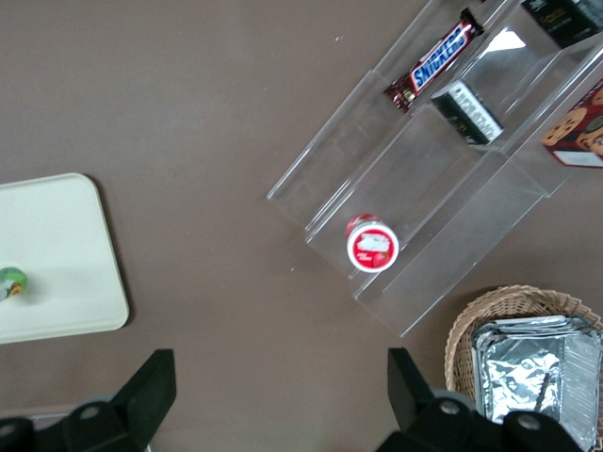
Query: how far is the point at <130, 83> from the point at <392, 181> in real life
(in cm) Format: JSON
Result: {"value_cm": 41.9}
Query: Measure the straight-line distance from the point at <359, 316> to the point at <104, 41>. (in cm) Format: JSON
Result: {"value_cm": 57.3}
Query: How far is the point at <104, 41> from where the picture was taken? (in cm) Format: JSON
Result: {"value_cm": 53.1}
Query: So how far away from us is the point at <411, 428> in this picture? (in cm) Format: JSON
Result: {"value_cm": 8.6}
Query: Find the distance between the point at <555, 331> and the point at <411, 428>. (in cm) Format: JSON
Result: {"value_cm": 55.6}
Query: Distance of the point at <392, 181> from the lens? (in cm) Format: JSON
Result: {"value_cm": 54.5}
